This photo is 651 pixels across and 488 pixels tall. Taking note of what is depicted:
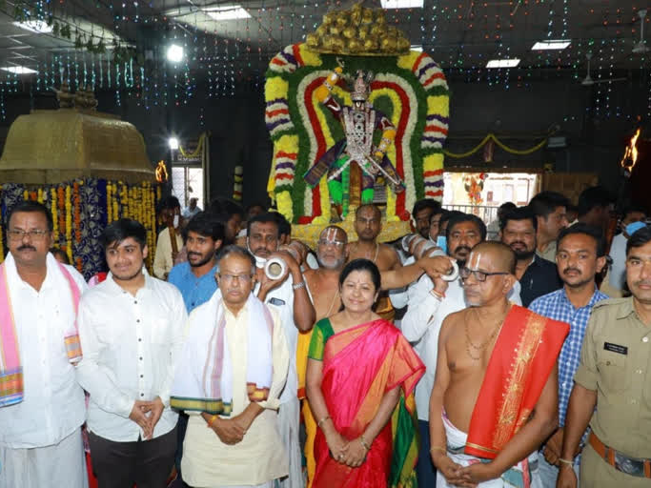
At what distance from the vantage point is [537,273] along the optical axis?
11.3 ft

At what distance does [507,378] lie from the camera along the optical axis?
2.29 metres

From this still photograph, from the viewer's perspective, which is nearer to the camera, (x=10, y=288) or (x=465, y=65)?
(x=10, y=288)

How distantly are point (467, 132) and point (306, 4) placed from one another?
7044mm

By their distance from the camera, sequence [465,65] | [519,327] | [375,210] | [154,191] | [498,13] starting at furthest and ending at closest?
1. [465,65]
2. [498,13]
3. [154,191]
4. [375,210]
5. [519,327]

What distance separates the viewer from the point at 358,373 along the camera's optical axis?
8.49ft

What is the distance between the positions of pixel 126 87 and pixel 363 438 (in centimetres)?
1534

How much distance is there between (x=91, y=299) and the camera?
8.07 ft

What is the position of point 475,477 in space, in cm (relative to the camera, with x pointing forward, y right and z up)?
(230, 69, -108)

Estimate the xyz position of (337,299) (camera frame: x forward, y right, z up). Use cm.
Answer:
(341, 8, -39)

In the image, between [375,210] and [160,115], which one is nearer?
[375,210]

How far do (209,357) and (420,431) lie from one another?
1.43 meters

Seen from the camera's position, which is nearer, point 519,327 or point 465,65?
point 519,327

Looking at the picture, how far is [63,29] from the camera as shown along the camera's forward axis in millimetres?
6767

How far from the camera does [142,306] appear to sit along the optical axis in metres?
2.52

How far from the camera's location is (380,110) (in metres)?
6.20

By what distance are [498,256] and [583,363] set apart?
0.63m

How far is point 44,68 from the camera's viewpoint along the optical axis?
522 inches

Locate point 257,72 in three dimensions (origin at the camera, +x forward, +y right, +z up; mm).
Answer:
(13485, -1856, 4684)

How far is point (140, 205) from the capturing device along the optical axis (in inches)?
235

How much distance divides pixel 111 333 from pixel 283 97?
4.20 metres

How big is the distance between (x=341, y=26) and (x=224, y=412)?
4.82m

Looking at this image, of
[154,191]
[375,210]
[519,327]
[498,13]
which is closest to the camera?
[519,327]
